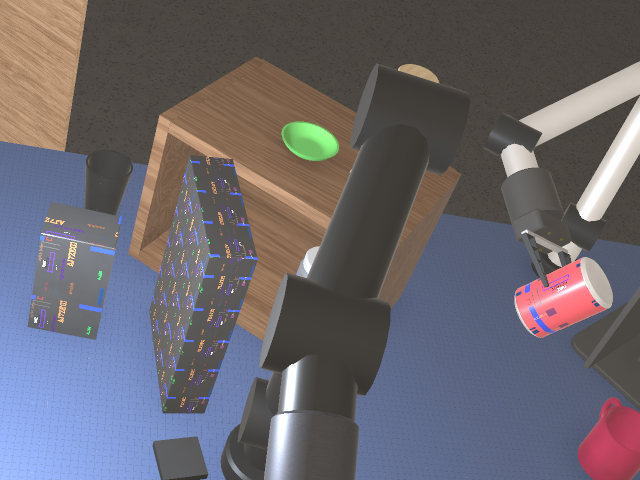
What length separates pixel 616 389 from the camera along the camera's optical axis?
147.3 cm

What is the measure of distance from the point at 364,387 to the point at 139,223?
68.1 cm

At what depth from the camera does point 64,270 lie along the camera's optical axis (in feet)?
3.80

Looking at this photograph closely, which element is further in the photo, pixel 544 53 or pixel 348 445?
pixel 544 53

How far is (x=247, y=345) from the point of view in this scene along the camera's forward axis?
1.31 metres

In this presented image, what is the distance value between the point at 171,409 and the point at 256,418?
165mm

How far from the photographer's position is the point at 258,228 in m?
1.48

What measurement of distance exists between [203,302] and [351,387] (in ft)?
1.23

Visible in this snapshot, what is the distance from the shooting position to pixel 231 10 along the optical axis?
348.7 cm

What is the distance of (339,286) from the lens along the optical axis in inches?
29.20

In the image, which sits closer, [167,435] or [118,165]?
[167,435]

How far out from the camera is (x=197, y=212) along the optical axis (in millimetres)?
1076

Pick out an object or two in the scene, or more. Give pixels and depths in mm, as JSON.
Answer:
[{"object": "mug", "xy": [606, 450], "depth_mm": 1287}, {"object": "cup", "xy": [106, 188], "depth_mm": 1348}]

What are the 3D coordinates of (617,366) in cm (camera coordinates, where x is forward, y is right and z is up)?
(149.9, 47.4, -20.2)

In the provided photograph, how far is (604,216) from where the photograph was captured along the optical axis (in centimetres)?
318.9

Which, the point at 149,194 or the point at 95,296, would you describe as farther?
the point at 149,194

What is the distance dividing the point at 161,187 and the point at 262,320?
9.22 inches

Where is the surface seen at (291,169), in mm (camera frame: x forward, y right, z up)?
(1217, -37, 91)
